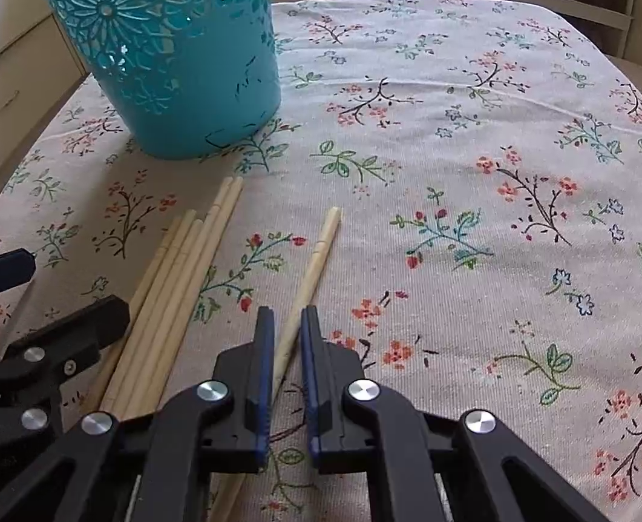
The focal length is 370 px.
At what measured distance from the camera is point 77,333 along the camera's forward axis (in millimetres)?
102

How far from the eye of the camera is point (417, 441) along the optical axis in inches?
2.62

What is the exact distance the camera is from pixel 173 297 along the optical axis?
0.140m

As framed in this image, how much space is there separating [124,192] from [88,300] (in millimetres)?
68

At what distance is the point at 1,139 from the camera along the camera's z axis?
0.854 m

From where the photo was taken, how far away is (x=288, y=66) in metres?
0.238

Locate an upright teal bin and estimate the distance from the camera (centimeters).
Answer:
[162, 23], 12.3 centimeters

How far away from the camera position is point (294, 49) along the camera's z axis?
0.830 ft

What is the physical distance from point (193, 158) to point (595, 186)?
216mm

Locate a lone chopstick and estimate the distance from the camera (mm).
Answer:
[316, 260], 147 mm

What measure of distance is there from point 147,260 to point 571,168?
0.213 metres

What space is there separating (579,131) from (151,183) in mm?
249

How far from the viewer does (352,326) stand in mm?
129

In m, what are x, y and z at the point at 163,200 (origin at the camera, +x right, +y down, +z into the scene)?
(-0.080, -0.030, 0.177)

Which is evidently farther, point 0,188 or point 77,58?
point 77,58

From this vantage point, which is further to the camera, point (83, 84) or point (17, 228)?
point (83, 84)

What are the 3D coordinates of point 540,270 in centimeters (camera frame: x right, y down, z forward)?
(8.7, 0.6, 13.0)

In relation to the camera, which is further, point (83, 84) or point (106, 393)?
point (83, 84)

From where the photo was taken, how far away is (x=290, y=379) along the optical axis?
0.395 ft
